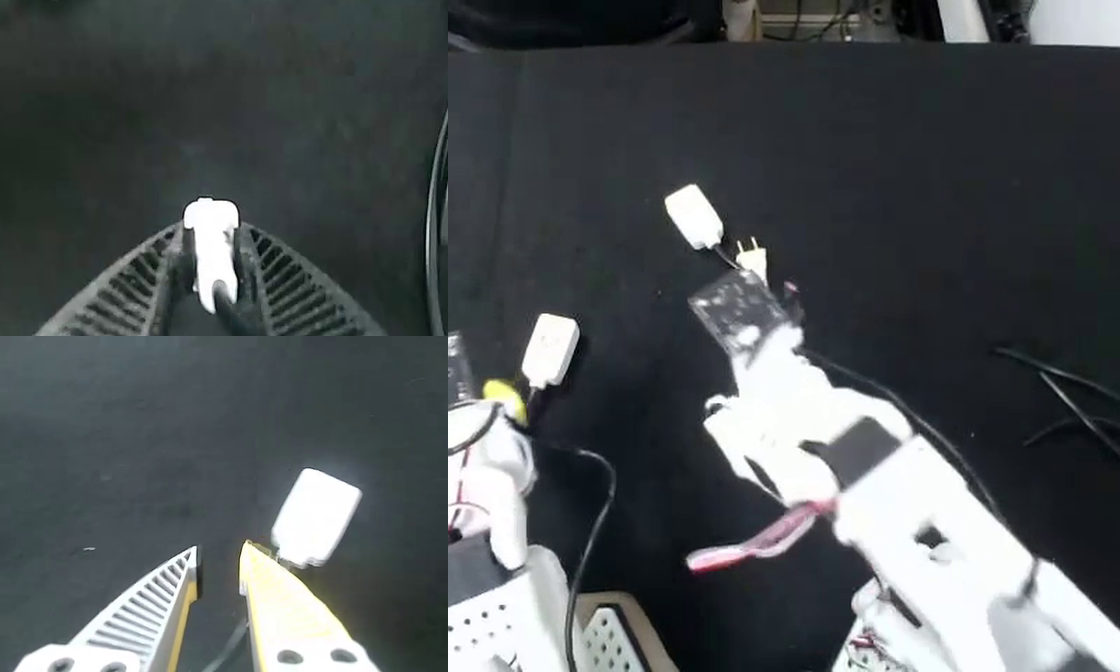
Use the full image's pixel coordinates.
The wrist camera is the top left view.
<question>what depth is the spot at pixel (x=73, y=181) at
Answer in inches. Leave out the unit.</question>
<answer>7.5</answer>
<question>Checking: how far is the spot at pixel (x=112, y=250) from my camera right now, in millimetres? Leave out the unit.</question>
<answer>188</answer>
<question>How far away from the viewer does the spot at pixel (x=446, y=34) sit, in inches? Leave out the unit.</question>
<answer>7.3</answer>
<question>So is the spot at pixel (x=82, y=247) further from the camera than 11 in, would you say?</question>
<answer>no</answer>
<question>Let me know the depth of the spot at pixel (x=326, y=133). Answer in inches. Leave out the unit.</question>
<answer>7.3</answer>
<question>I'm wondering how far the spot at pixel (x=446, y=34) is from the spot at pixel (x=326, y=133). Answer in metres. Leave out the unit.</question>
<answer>0.059</answer>
